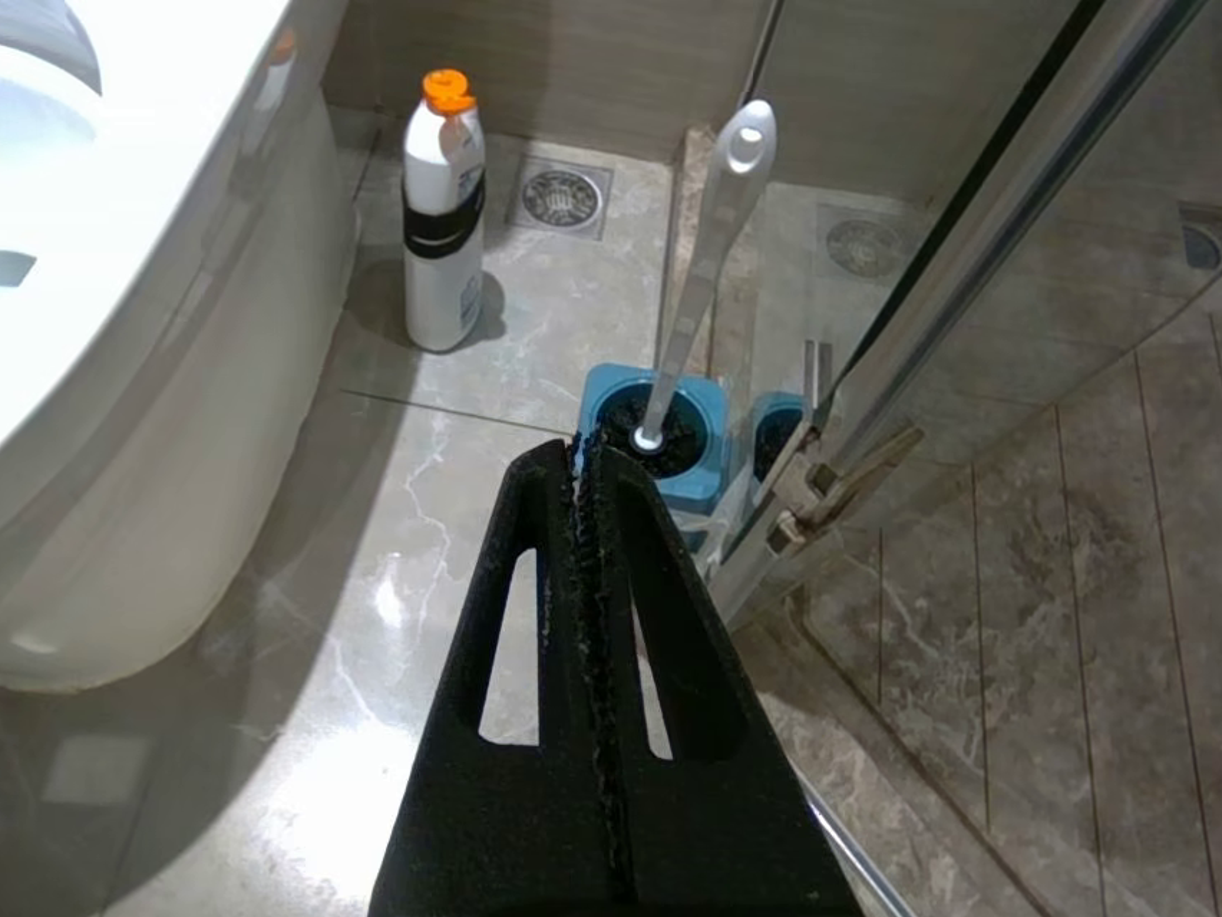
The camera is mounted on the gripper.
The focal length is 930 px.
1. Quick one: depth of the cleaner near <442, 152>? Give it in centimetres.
approximately 65.2 cm
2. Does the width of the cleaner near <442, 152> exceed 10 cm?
no
